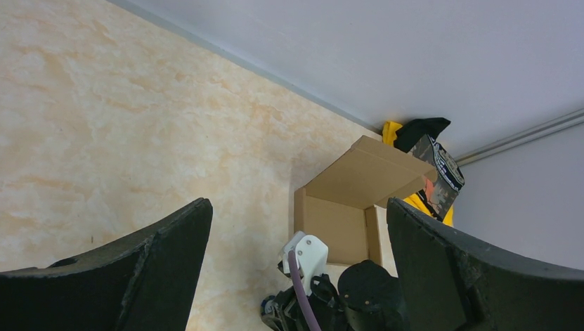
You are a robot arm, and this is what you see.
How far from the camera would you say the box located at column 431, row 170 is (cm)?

Roughly 56.7 cm from the viewpoint.

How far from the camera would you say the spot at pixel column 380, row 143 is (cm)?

Roughly 49.0 cm from the viewpoint.

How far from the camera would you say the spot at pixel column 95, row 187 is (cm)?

Roughly 40.4 cm from the viewpoint.

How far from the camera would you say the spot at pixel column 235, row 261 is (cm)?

Roughly 47.7 cm from the viewpoint.

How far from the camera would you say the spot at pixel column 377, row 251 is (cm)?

Roughly 63.5 cm from the viewpoint.

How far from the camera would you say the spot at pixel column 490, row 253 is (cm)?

Roughly 8.0 cm from the viewpoint.

